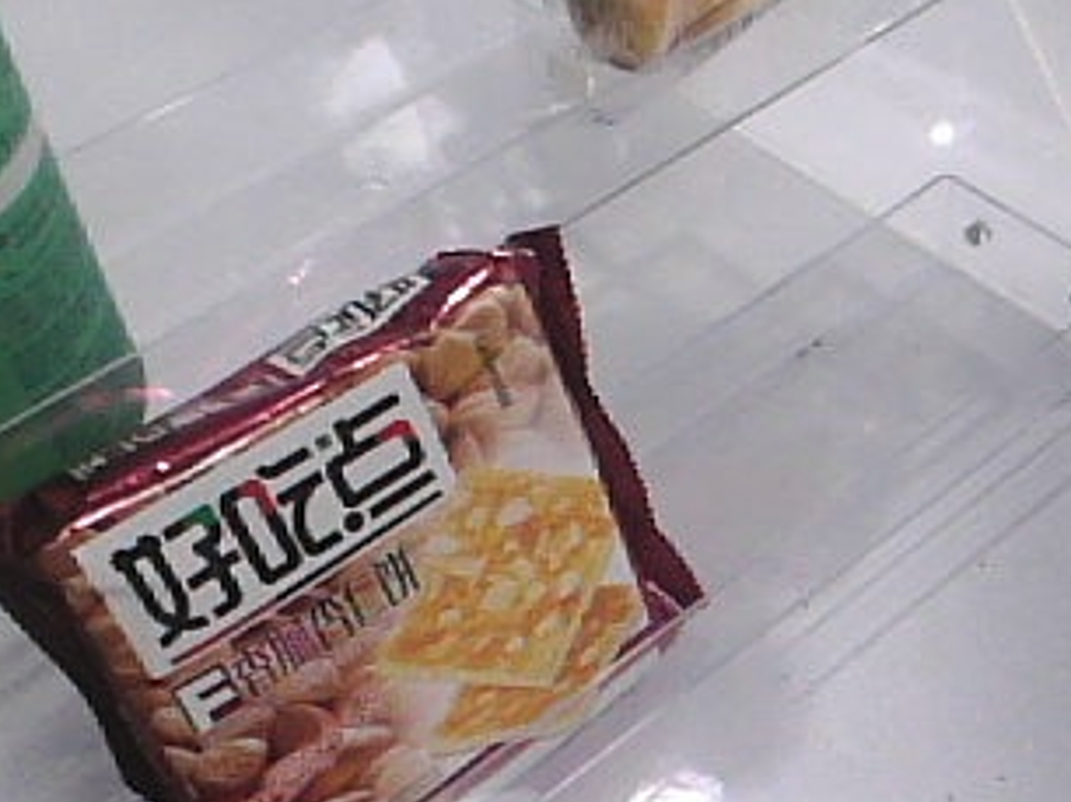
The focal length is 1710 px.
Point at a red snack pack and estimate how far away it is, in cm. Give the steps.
Location: (369, 569)
Opposite edges: (102, 723), (610, 427)
Apparent size = √((610 − 102)² + (723 − 427)²) = 588 px
Actual size ≈ 13.6 cm
Depth = focal length × actual size / apparent size = 1710 × 13.6 / 588 = 39.6 cm
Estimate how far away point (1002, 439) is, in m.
0.522
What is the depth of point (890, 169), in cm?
61.0
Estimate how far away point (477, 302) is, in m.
0.384
